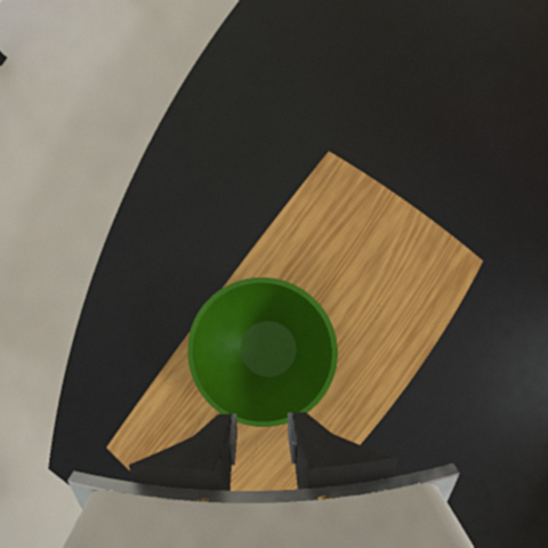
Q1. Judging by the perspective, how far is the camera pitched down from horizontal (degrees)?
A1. 79

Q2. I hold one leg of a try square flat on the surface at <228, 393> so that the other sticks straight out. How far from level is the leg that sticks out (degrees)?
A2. 30

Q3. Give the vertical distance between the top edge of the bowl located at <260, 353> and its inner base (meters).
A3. 0.05

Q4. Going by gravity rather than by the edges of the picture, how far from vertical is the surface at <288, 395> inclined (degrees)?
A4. 35

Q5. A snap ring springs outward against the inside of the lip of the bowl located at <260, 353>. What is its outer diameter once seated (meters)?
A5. 0.12

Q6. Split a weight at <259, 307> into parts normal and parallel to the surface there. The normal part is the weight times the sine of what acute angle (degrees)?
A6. 40

